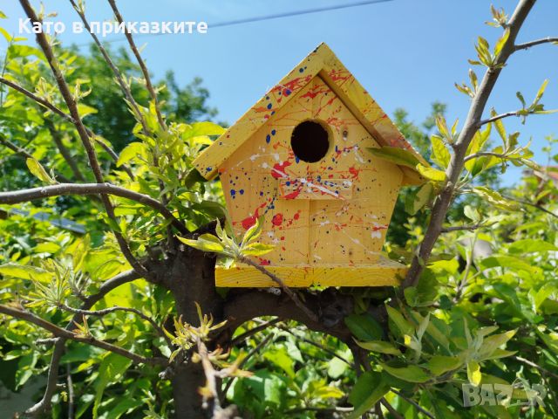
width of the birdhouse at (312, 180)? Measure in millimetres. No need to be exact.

~216 millimeters.

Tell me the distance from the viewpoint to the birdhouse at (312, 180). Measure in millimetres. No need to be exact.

~559 millimeters.

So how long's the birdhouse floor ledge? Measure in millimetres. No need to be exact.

~174 millimeters.

